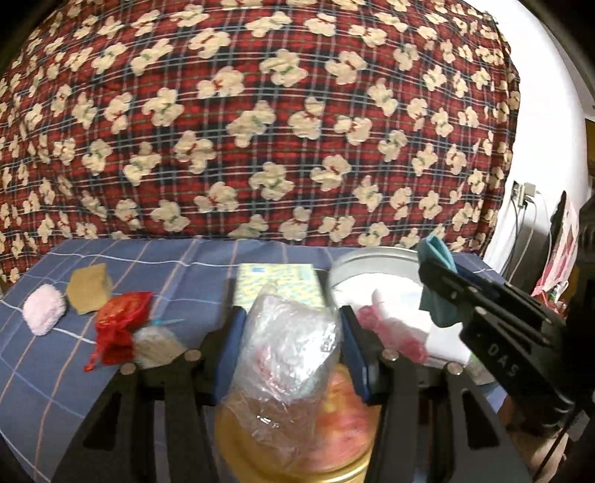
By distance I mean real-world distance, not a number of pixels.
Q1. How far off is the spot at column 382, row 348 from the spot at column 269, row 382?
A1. about 2.0 inches

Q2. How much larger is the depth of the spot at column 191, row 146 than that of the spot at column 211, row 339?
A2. about 9.1 inches

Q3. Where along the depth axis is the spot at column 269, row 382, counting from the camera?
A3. about 3.6 inches

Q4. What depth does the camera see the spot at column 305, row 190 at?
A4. about 16.1 inches

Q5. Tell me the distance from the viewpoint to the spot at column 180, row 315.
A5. about 9.5 inches

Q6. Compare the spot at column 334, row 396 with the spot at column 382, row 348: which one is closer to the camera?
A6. the spot at column 382, row 348

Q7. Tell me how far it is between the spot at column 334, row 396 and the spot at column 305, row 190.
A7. about 13.9 inches

